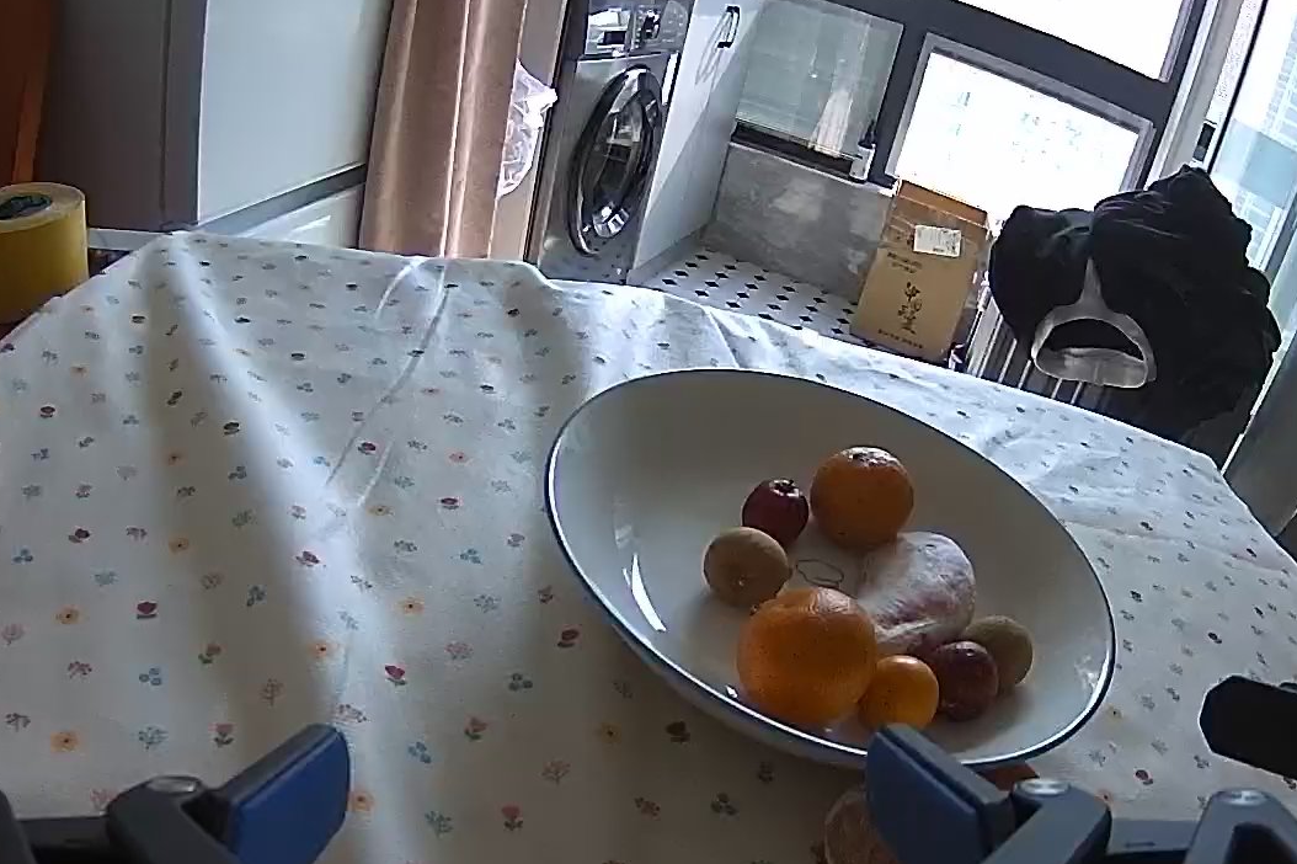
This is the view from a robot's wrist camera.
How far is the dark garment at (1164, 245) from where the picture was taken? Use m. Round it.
Its depth is about 1.04 m.
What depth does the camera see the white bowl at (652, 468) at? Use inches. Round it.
That's 13 in.
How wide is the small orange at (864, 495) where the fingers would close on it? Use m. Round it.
Around 0.04 m, I'd say.
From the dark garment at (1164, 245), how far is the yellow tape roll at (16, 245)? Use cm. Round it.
I get 127 cm.
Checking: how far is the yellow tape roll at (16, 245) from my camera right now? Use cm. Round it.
36 cm from the camera.
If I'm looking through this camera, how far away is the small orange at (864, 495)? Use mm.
337 mm from the camera.
